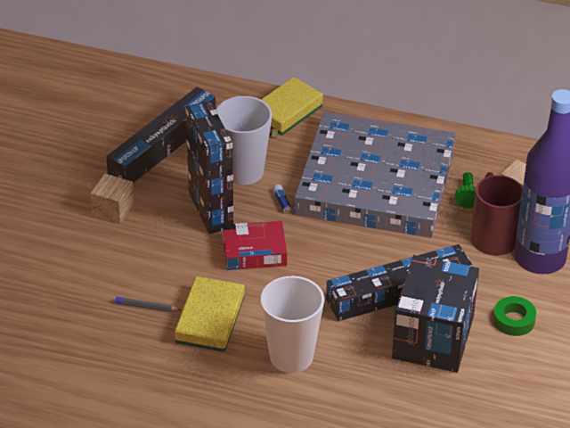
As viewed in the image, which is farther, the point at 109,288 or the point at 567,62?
the point at 567,62

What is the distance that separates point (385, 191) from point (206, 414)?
0.47 m

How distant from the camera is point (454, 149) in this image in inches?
114.17

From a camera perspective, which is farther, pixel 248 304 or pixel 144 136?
pixel 144 136

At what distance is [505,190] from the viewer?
2.73 m

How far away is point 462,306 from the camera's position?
8.274 feet

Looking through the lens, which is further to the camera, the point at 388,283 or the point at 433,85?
the point at 433,85

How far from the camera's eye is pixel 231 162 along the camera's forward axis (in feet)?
8.78

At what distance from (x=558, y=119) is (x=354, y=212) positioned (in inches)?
14.60

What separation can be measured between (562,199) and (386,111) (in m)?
0.45

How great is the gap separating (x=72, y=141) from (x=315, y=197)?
40.9cm

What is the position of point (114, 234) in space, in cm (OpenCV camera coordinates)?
(-25.0, 2.9, 275.8)

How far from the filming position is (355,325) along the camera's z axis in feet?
8.63

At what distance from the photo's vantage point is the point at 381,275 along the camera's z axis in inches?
104.09

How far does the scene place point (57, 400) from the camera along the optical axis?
8.285ft

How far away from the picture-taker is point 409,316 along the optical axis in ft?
8.26

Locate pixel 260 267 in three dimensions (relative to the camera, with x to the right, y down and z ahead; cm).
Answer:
(-3.5, 7.6, 270.8)
